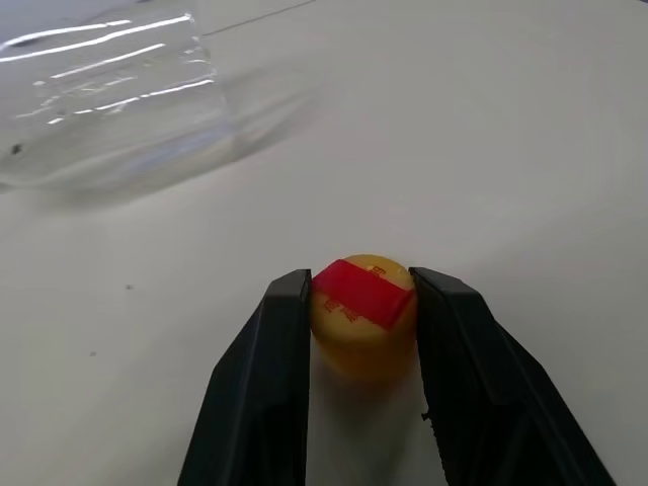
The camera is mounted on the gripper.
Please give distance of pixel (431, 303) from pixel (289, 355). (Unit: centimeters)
Estimated: 3.3cm.
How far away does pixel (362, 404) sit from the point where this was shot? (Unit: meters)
That's 0.093m.
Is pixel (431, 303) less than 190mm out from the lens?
yes
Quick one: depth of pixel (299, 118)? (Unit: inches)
Approximately 7.1in.
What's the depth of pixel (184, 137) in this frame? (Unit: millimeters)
It's about 172mm away.
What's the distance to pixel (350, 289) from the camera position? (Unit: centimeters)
Depth: 8.9cm.
